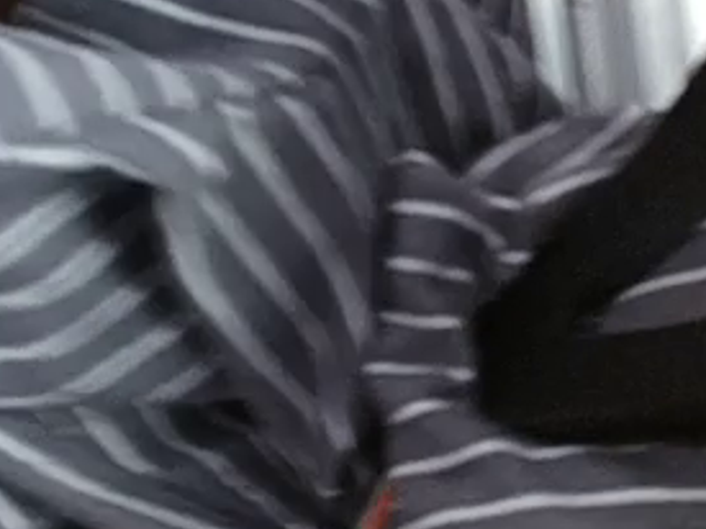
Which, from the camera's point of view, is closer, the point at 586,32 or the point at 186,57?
the point at 186,57

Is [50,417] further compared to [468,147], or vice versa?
[468,147]

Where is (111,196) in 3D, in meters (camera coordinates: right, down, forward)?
(-0.028, -0.008, 0.097)

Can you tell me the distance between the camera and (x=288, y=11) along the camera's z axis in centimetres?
10.7

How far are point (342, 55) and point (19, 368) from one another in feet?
0.187

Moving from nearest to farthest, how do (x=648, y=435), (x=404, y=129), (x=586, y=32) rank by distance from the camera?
1. (x=648, y=435)
2. (x=404, y=129)
3. (x=586, y=32)

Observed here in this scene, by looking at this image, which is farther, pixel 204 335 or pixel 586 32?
pixel 586 32

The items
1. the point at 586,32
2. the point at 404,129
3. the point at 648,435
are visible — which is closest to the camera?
the point at 648,435

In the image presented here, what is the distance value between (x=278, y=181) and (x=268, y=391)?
0.025 metres

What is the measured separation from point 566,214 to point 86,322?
0.062m

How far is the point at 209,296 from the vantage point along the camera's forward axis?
0.323ft

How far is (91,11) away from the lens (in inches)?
3.94

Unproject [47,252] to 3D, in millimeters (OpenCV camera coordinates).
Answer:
(-35, -1, 94)

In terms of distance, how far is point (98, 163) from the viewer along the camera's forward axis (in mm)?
90

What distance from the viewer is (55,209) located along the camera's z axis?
9.3 centimetres

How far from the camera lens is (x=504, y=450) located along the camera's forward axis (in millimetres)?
95

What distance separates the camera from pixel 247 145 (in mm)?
99

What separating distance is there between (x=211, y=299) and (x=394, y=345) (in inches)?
0.92

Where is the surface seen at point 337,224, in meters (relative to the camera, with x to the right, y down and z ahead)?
(-0.002, -0.005, 0.106)

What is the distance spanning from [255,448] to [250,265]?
2.6 cm

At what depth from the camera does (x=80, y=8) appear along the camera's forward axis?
0.100m

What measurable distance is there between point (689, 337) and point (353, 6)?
6.2 centimetres

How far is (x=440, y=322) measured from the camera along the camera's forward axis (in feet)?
0.346
